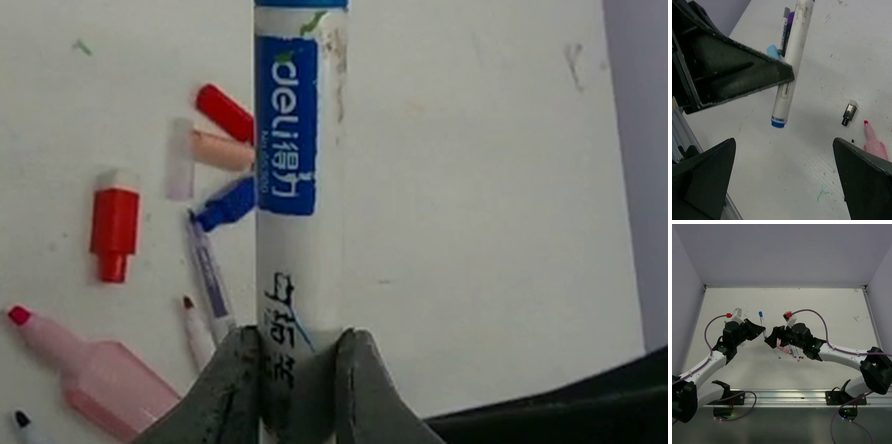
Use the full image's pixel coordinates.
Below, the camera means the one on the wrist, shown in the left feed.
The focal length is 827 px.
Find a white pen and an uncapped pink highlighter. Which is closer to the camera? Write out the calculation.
White pen: at (299, 176), depth: about 12.9 cm
Uncapped pink highlighter: at (93, 368), depth: about 28.6 cm
Depths: 12.9 < 28.6
Closer: white pen
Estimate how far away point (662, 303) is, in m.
0.800
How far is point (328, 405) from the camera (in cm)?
14.3
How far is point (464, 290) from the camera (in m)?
0.510
